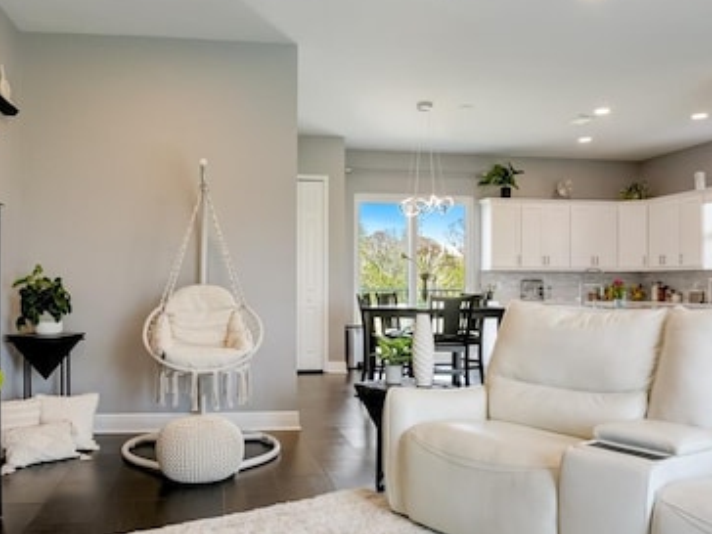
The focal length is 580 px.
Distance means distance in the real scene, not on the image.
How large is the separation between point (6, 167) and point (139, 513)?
250 cm

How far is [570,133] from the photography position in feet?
24.3

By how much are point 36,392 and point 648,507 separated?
12.2ft

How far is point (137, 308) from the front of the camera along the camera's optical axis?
4.07 meters

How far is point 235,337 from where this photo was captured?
149 inches

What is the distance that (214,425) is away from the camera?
3.03 m

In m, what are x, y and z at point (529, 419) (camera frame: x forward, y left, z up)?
(2.62, -0.74, -0.67)

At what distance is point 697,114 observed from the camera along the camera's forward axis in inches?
262

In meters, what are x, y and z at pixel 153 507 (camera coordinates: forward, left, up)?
(2.60, 0.95, -1.13)

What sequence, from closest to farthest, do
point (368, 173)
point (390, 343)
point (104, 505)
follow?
point (104, 505) < point (390, 343) < point (368, 173)

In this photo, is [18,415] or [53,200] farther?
[53,200]

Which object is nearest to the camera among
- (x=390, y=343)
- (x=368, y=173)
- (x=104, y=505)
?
(x=104, y=505)

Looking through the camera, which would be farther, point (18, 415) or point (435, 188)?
point (435, 188)

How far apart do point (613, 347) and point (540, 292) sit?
6.25 metres

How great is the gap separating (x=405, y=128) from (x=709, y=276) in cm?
423

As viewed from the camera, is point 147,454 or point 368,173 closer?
point 147,454

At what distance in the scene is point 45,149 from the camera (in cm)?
399

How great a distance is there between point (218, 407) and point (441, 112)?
4.02 metres

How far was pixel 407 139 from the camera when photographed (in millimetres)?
7604

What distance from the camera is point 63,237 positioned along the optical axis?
13.1ft

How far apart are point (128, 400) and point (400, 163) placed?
5.38m

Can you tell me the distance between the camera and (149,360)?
4.07 meters

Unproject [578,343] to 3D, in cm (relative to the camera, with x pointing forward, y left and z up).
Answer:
(261, -93, -33)
